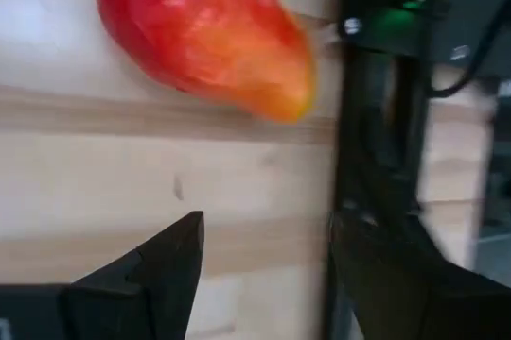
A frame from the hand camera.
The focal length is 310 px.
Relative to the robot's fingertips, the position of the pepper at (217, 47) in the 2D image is higher.
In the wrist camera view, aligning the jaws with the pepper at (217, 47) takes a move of 22 mm to the left and 59 mm up.
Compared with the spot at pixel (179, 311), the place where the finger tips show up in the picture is higher.
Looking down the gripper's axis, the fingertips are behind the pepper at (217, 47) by 61 mm.
